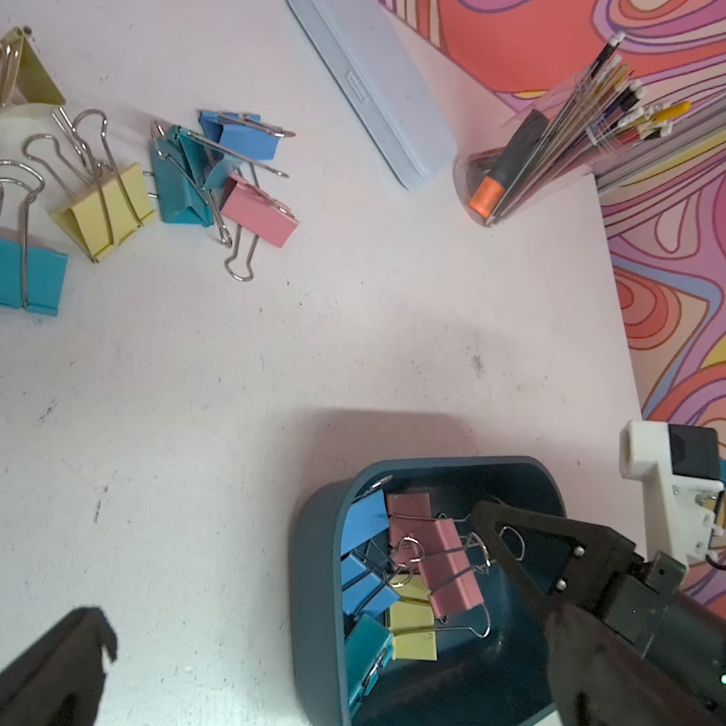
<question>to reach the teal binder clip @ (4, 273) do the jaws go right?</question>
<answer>No</answer>
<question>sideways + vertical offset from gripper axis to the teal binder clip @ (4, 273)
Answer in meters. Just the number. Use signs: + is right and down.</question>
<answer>-0.156, -0.023</answer>
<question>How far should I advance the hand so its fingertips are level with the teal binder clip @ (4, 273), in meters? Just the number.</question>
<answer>0.164</answer>
